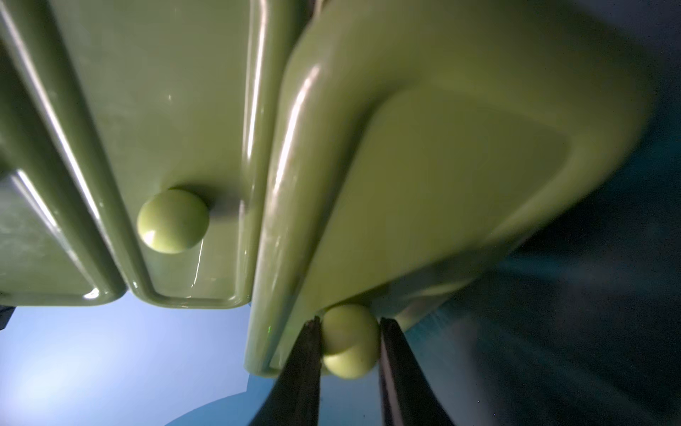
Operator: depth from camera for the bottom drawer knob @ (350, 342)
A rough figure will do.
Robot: ~0.08 m
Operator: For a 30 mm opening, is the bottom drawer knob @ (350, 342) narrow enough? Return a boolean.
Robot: True
